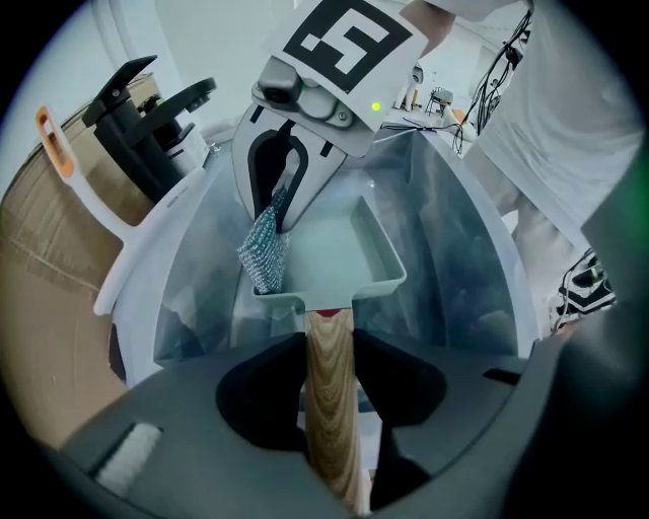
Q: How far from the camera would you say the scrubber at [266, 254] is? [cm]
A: 13.6
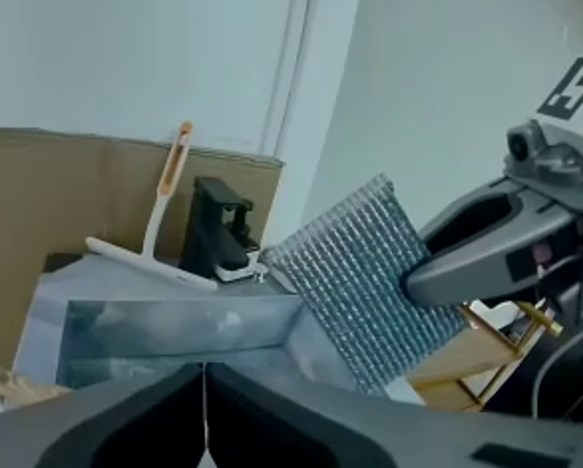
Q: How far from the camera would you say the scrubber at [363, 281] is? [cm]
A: 19.5
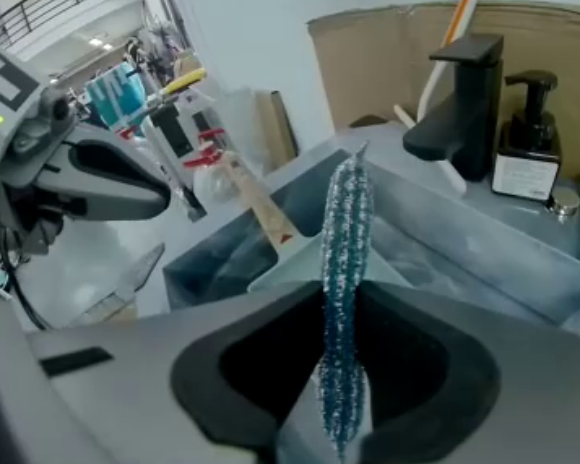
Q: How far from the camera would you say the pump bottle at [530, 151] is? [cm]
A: 15.9
